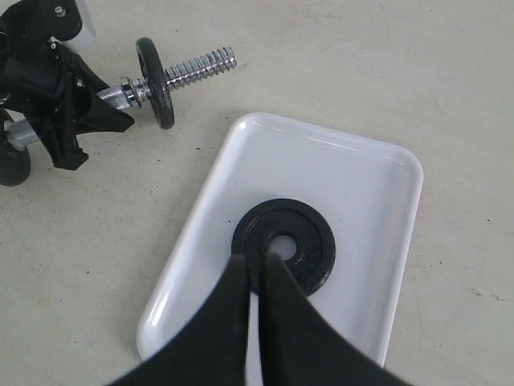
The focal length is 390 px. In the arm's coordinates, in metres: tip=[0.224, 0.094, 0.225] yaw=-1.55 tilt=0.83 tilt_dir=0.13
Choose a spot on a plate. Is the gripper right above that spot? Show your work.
Plate: pixel (302, 241)
Going straight down, the gripper lands at: (282, 342)
Error right in the picture ≈ 0.021 m
Error up in the picture ≈ 0.083 m
Picture right, in the arm's axes = (cos(yaw), sin(yaw)) = (cos(-1.55), sin(-1.55)) = (0.021, -1.000)
Picture up, in the arm's axes = (-sin(yaw), cos(yaw)) = (1.000, 0.021)
Move = error right × picture right + error up × picture up = 0.021 × (0.021, -1.000) + 0.083 × (1.000, 0.021) = (0.083, -0.019) m
New position = tip + move = (0.224, 0.094) + (0.083, -0.019) = (0.307, 0.075) m
Distance to move = √(0.083² + (-0.019)²) = 0.085 m
Lined up (within 0.02 m)? 0.085 ≥ 0.02, so no
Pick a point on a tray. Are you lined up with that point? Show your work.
Tray: pixel (377, 184)
Going straight down, the gripper lands at: (282, 342)
Error right in the picture ≈ 0.097 m
Error up in the picture ≈ 0.142 m
Picture right, in the arm's axes = (cos(yaw), sin(yaw)) = (cos(-1.55), sin(-1.55)) = (0.021, -1.000)
Picture up, in the arm's axes = (-sin(yaw), cos(yaw)) = (1.000, 0.021)
Move = error right × picture right + error up × picture up = 0.097 × (0.021, -1.000) + 0.142 × (1.000, 0.021) = (0.144, -0.094) m
New position = tip + move = (0.224, 0.094) + (0.144, -0.094) = (0.368, 0.000) m
Distance to move = √(0.144² + (-0.094)²) = 0.172 m
Lined up (within 0.02 m)? 0.172 ≥ 0.02, so no
